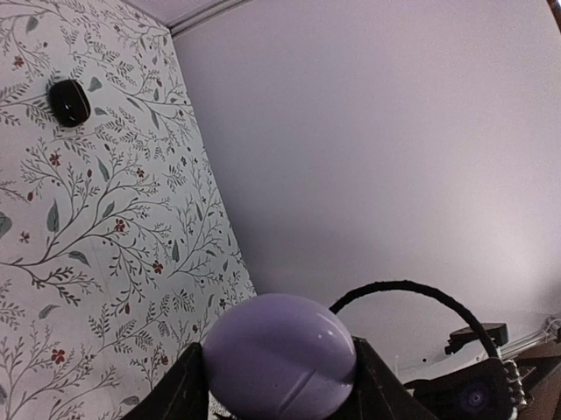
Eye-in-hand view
Find which of the surface at 524,80 and the surface at 84,52 lies farther from the camera. -> The surface at 524,80.
What's the distance from my viewpoint to the surface at 411,24? -> 51.4 cm.
What depth does the camera see the surface at 385,115 at? -> 56.2 cm.
how far away is the surface at 248,53 from the camera in this shot -> 59.3 cm.
